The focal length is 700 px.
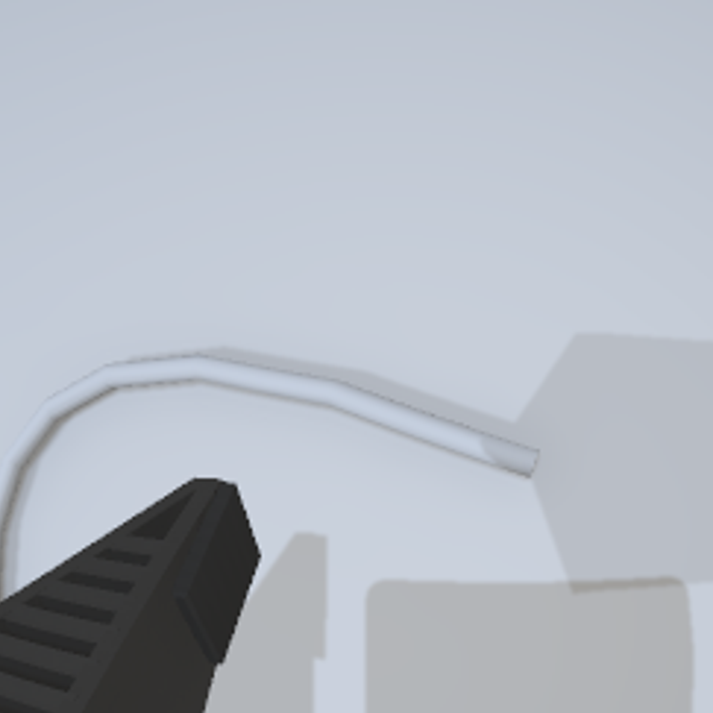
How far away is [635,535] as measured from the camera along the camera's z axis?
125mm

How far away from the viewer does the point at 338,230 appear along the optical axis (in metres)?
0.156

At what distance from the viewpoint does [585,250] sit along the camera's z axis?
5.60 inches

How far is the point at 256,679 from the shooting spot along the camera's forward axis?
133mm

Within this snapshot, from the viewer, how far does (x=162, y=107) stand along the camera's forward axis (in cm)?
17.8

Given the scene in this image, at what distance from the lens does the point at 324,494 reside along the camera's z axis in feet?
0.460
